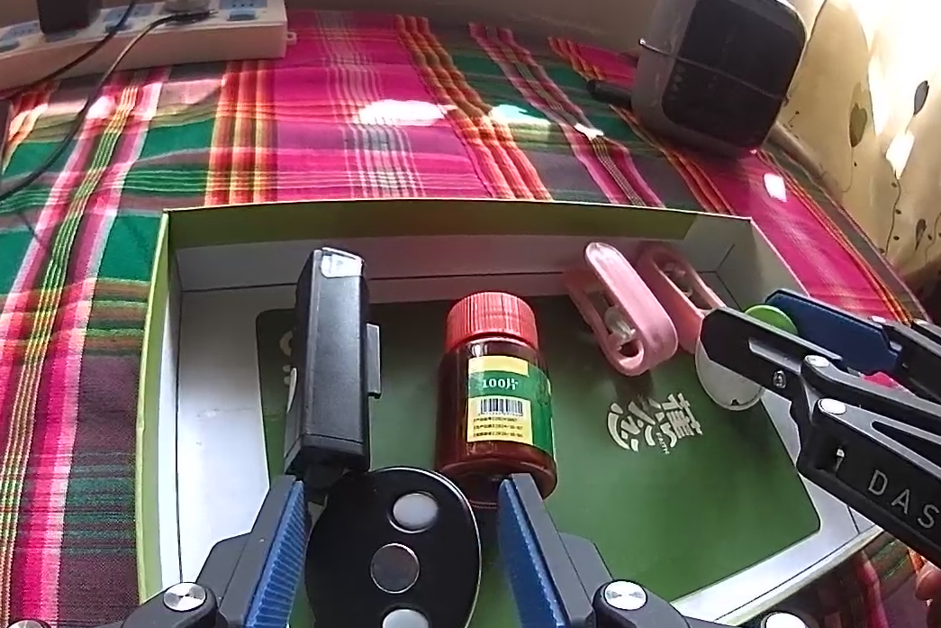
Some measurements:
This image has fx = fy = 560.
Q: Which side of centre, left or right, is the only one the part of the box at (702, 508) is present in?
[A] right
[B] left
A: A
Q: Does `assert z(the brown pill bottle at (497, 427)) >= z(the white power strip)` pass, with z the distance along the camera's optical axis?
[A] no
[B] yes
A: A
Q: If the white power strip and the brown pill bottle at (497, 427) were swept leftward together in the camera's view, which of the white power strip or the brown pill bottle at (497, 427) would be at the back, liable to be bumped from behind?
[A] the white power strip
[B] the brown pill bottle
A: B
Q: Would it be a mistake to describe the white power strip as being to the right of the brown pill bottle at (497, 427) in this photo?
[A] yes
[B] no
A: A
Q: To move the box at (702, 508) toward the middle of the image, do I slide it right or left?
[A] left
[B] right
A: A
